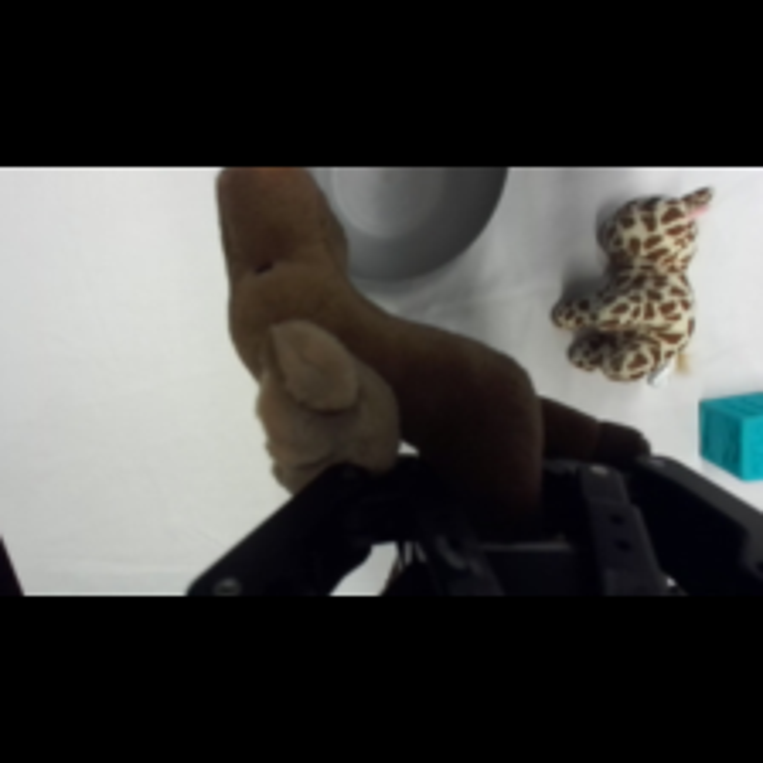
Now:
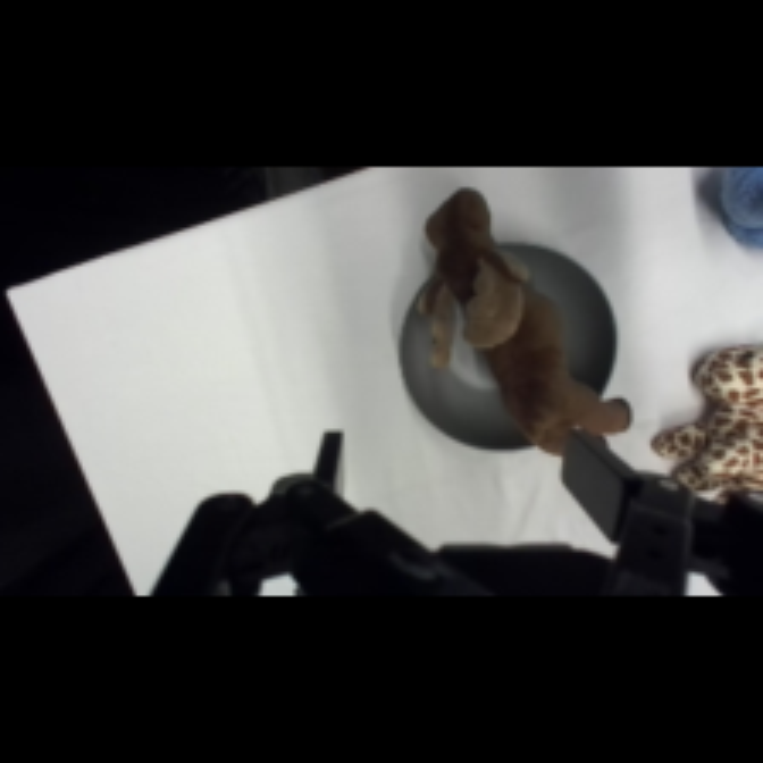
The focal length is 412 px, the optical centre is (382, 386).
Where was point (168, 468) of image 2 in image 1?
[9, 315]
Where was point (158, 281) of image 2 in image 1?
out of view
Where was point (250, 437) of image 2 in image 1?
[107, 282]
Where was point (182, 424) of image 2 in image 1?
[24, 259]
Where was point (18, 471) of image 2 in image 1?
out of view
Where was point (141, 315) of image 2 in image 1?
out of view
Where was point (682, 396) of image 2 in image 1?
[588, 262]
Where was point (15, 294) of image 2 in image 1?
out of view
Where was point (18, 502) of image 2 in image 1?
out of view
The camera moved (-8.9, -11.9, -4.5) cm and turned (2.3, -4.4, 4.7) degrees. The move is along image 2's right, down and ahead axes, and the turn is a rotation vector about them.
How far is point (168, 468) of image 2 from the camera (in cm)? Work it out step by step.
In image 1: (9, 315)
Lens distortion: small
Corrected for the turn = (9, 315) rotated by (-2.3, 4.4, -4.7) degrees = (61, 363)
Parallax in x = 61 − 168 = -107 px
Pixels from centre = 61 − 382 = -321 px
Depth = (focal length × move right − pixels from centre × move ahead) / parallax = (412 × (-8.9) − (-321) × (-4.5)) / (-107) = (-3666.8 − 1444.5) / (-107) = -5111.3 / (-107) = 47.8 cm
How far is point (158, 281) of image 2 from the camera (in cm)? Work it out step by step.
In image 1: out of view, so can't triangulate
Depth ≈ 43.0 cm
